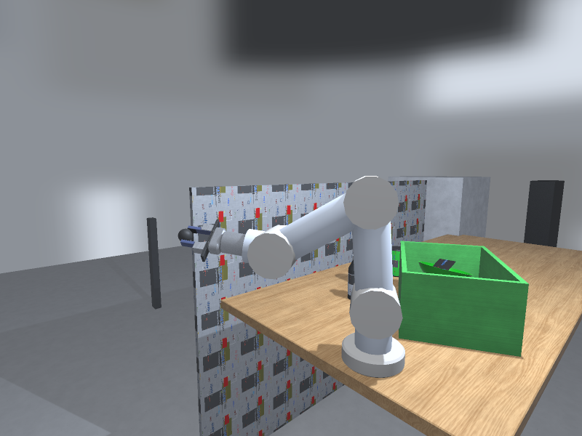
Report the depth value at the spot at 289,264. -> 2.2 ft, roughly.
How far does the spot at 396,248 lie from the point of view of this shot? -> 4.2 ft, roughly.
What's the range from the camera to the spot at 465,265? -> Maybe 3.5 ft.
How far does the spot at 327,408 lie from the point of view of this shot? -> 5.4 ft, roughly.
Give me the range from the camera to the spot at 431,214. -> Its depth is about 7.3 ft.
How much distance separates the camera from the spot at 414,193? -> 7.0 ft from the camera.
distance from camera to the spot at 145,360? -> 6.8 ft or so.
